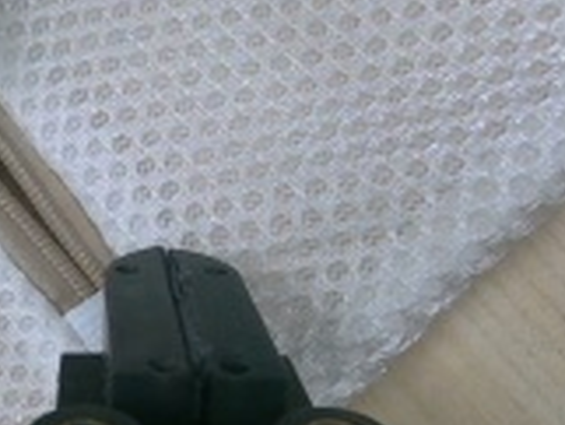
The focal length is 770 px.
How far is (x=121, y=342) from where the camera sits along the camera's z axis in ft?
0.248

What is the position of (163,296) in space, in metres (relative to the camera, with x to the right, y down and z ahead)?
(-0.013, 0.009, 0.084)

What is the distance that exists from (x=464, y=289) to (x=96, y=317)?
2.05 inches

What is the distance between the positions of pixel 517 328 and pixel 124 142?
0.201ft

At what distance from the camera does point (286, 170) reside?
115 mm

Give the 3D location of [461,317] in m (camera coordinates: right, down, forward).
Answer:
(0.024, 0.015, 0.112)

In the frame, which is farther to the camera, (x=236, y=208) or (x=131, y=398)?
(x=236, y=208)

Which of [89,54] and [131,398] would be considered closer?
[131,398]

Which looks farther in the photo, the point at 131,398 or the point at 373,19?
the point at 373,19

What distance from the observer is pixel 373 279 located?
0.369ft

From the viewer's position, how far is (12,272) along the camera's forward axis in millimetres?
114

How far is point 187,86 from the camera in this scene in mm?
117

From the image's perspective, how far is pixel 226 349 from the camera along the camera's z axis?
0.077 m

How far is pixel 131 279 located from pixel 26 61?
5.1 centimetres

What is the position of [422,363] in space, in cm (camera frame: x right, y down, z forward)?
(1.9, 2.1, 11.1)

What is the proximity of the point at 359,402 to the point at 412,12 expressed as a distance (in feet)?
0.185

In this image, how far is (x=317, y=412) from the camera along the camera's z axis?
75 millimetres

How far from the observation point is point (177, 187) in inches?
4.54

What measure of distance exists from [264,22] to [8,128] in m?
0.043

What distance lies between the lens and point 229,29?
0.118 meters
